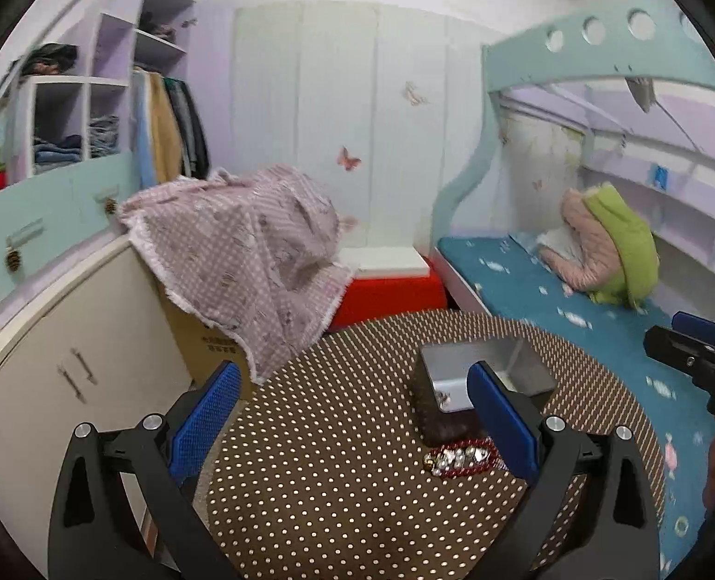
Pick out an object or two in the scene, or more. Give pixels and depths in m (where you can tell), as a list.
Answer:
- white cabinet [76, 355]
- bracelet [462, 456]
- box [451, 382]: 0.335 m

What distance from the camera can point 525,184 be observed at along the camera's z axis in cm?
147.2

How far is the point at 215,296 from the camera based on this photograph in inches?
32.25

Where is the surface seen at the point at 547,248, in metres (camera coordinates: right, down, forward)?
(1.035, -0.219, 1.289)

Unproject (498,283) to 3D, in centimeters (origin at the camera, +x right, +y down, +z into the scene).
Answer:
(62.6, -2.7, 115.3)

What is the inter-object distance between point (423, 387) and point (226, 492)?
227 mm

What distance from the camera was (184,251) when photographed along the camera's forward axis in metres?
0.755

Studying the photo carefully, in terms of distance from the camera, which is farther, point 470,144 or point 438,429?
point 470,144

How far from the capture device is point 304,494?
210mm

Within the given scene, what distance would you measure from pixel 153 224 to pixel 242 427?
77.6cm

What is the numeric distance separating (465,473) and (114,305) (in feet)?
2.998

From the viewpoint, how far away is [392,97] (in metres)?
1.216

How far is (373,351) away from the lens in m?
0.394

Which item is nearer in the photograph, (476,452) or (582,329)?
(476,452)

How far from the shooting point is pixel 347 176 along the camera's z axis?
4.642 feet

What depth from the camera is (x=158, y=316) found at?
2.775ft

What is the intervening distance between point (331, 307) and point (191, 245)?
684mm

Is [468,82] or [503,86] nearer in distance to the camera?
[503,86]
